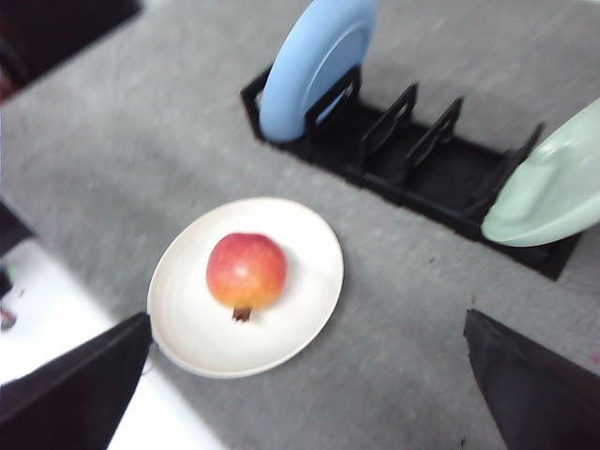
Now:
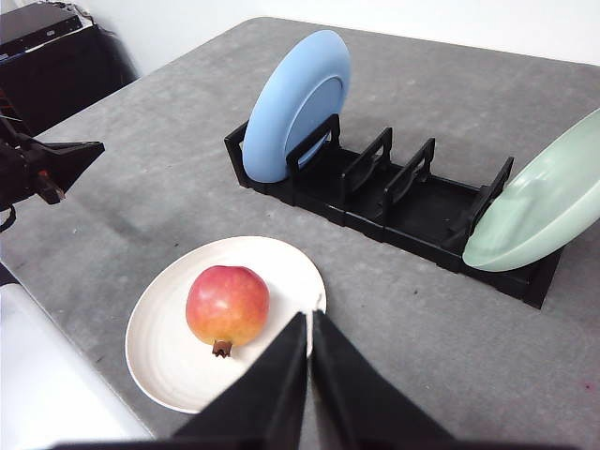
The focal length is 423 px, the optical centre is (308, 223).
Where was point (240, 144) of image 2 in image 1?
[256, 99]
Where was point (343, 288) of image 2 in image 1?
[359, 254]
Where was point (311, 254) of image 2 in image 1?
[328, 218]
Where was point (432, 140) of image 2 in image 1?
[459, 100]
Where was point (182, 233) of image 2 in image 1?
[198, 192]
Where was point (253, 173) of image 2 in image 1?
[270, 131]
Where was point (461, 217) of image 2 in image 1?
[483, 184]
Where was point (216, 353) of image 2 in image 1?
[236, 318]
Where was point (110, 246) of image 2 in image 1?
[126, 204]
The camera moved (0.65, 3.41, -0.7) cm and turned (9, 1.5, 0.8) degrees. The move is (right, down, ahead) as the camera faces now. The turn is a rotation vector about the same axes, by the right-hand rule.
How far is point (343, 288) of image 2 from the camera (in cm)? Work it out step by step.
Match in image 1: (359, 254)
Lens distortion: small
Without the rotation = (359, 254) rotated by (-9, -1.5, -0.8) degrees = (350, 321)
Parallax in y = 321 − 288 = 33 px
Pixels from centre = 321 − 223 = 98 px
Depth = (focal length × move down − pixels from centre × move ahead) ÷ parallax = (423 × 3.41 − 98 × (-0.7)) ÷ 33 = (1442.43 − (-68.6)) ÷ 33 = 1511.03 ÷ 33 = 45.8 cm
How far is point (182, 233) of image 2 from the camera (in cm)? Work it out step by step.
Match in image 1: (198, 192)
Lens distortion: small
Without the rotation = (198, 192) rotated by (-9, -1.5, -0.8) degrees = (186, 260)
Parallax in y = 260 − 233 = 27 px
Pixels from centre = 260 − 223 = 37 px
Depth = (focal length × move down − pixels from centre × move ahead) ÷ parallax = (423 × 3.41 − 37 × (-0.7)) ÷ 27 = (1442.43 − (-25.9)) ÷ 27 = 1468.33 ÷ 27 = 54.4 cm
